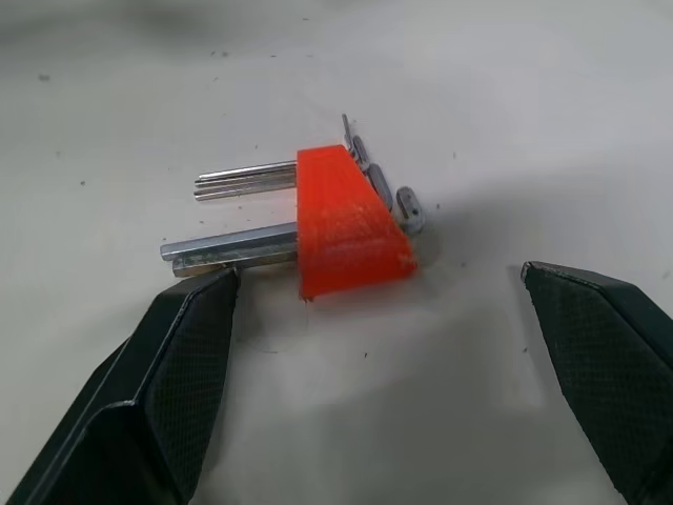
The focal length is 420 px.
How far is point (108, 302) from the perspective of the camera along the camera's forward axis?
101 millimetres

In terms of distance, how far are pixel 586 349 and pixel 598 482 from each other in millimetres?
31

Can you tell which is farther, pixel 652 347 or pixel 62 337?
pixel 62 337

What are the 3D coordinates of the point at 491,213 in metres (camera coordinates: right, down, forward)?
(0.046, -0.011, 0.119)

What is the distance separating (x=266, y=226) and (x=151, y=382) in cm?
5.9

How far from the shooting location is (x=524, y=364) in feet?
0.325

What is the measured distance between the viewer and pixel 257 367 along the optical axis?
0.096 meters

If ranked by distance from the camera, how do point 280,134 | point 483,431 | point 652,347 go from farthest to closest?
point 280,134 > point 483,431 > point 652,347

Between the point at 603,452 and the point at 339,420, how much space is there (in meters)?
0.050

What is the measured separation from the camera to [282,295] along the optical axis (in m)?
0.105

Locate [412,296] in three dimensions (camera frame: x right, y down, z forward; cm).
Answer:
(2.1, 1.2, 10.6)

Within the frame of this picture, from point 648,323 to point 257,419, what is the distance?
0.076 m

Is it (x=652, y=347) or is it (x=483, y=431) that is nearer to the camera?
(x=652, y=347)

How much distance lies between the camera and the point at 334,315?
0.103 metres

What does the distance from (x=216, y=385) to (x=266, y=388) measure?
1.6cm

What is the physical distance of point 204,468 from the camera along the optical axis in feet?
0.277

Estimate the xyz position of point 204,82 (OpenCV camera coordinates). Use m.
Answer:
(-0.044, -0.058, 0.144)

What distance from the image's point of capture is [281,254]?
0.106m

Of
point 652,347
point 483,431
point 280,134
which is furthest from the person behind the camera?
point 280,134

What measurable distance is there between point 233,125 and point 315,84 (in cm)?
3.4

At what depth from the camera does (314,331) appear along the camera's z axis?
10.1 cm

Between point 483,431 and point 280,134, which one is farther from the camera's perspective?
point 280,134

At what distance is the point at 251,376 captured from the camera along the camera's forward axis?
0.095m
